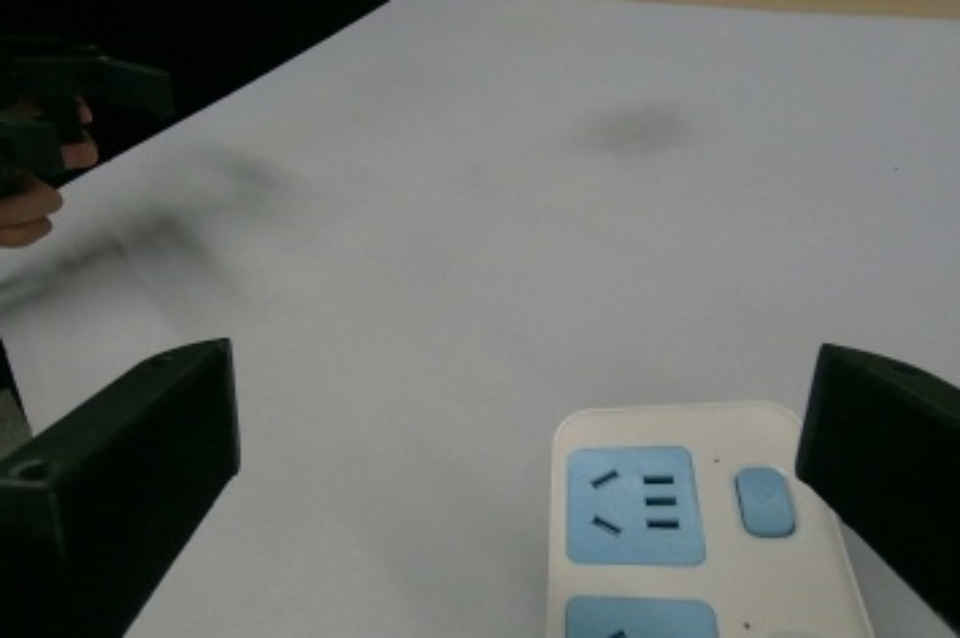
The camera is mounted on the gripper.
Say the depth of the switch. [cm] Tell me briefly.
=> 14.8 centimetres, roughly.
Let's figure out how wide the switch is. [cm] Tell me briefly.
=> It measures about 1.2 centimetres.
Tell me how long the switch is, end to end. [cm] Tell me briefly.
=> Around 1.7 centimetres long.
